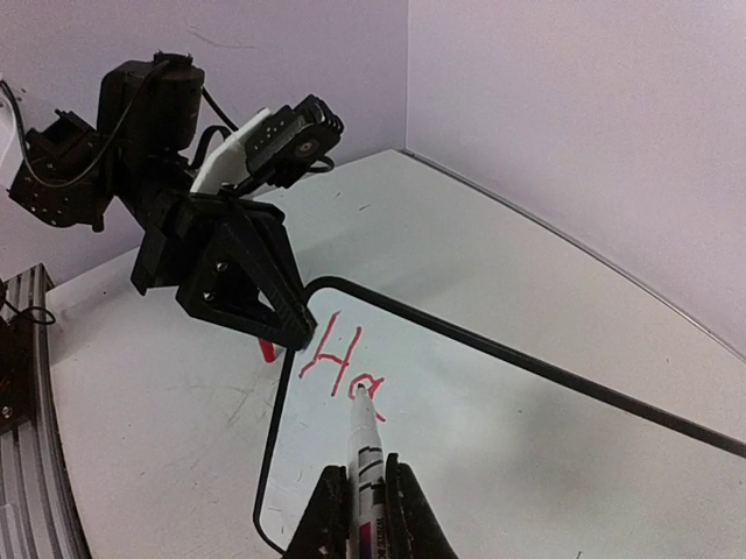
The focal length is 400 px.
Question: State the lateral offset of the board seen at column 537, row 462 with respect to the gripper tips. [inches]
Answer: Roughly 3.0 in to the right.

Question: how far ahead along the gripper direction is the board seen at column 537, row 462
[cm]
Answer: About 4.3 cm along the axis.

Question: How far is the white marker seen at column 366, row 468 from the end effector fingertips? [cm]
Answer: 0.7 cm, roughly.

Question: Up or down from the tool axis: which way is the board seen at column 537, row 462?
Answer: It's down in the gripper's frame.

